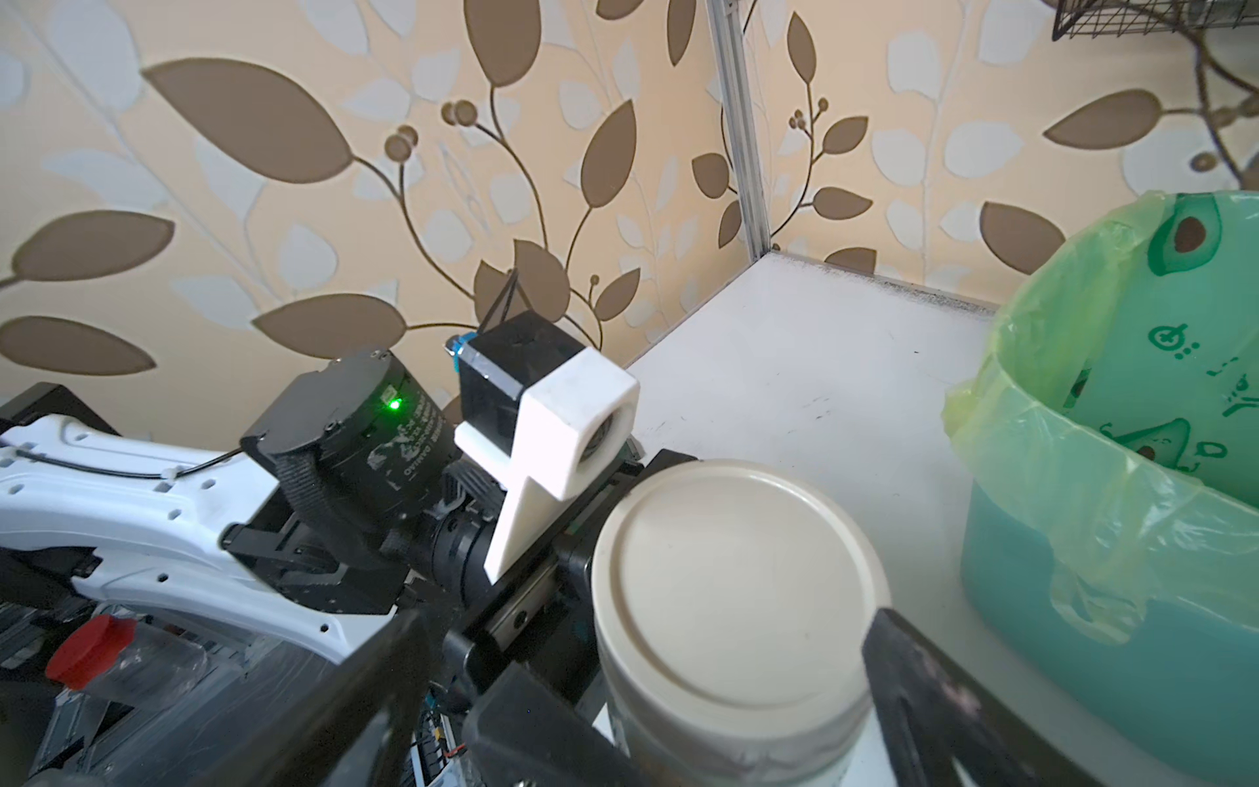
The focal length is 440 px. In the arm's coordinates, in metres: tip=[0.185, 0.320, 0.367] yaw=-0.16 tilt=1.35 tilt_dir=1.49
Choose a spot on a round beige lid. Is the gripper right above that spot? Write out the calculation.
Round beige lid: at (741, 583)
Spot straight below the gripper: (663, 663)
Gap right in the picture ≈ 0.020 m
Gap up in the picture ≈ 0.018 m
Picture right, in the arm's axes = (cos(yaw), sin(yaw)) = (cos(-0.16), sin(-0.16)) = (0.987, -0.159)
Picture up, in the arm's axes = (-sin(yaw), cos(yaw)) = (0.159, 0.987)
Move = gap right × picture right + gap up × picture up = 0.020 × (0.987, -0.159) + 0.018 × (0.159, 0.987) = (0.023, 0.015) m
Goal = tip + move = (0.185, 0.320) + (0.023, 0.015) = (0.208, 0.335) m
Distance to move = √(0.023² + 0.015²) = 0.027 m
Lined up (within 0.02 m)? 0.027 ≥ 0.02, so no
